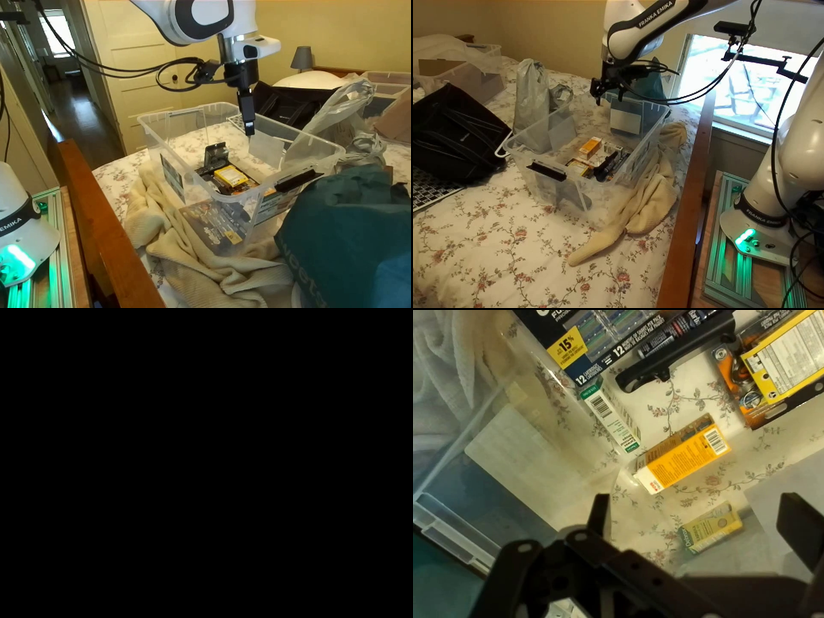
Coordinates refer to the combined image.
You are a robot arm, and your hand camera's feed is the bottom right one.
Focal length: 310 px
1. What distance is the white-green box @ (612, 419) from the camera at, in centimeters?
approximately 41.3 cm
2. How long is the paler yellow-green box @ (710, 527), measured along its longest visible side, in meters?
approximately 0.109 m
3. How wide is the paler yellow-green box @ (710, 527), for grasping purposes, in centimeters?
approximately 5.2 cm
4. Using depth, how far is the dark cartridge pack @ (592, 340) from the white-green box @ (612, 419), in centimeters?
approximately 10.0 cm
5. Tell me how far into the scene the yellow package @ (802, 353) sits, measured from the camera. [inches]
approximately 15.3 in
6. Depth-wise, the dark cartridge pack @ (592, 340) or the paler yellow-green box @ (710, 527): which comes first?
the dark cartridge pack
